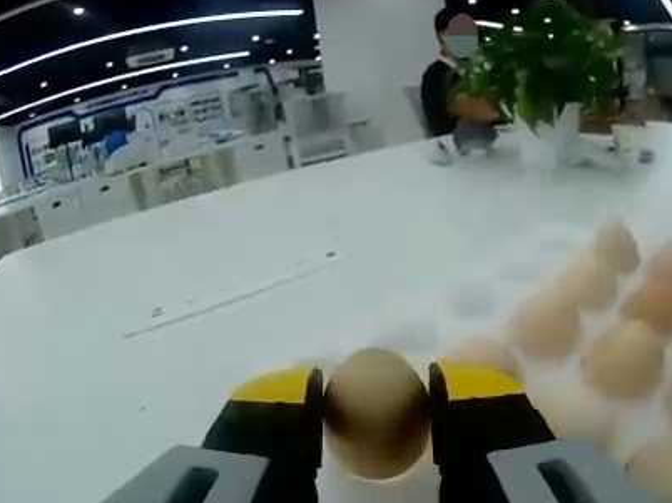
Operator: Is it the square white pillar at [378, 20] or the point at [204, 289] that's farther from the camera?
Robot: The square white pillar at [378, 20].
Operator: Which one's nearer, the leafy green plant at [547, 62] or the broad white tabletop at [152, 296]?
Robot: The broad white tabletop.
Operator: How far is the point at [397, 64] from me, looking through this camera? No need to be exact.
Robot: Approximately 2899 mm.
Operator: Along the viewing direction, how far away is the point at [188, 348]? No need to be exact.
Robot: Approximately 269 mm.
